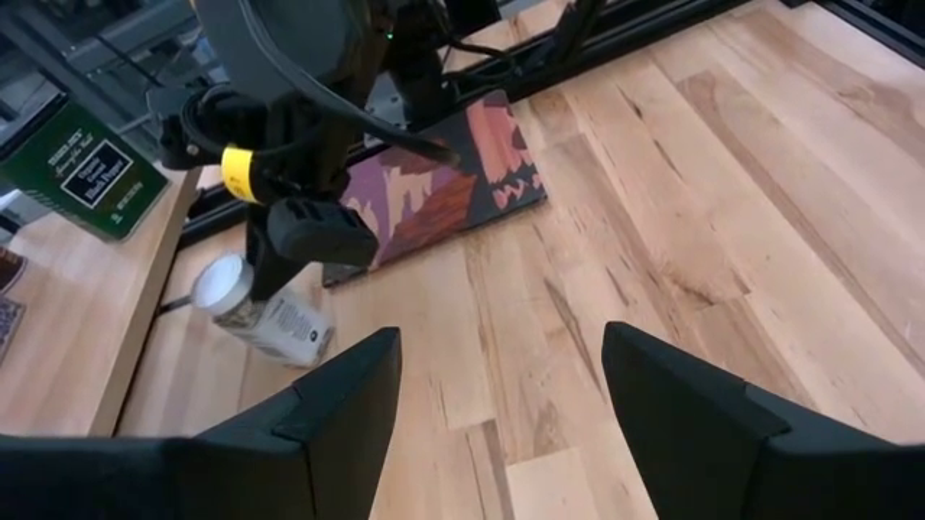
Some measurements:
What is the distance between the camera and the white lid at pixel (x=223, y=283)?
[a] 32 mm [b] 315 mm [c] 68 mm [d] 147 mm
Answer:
b
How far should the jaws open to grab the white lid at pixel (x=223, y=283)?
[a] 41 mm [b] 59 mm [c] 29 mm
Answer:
a
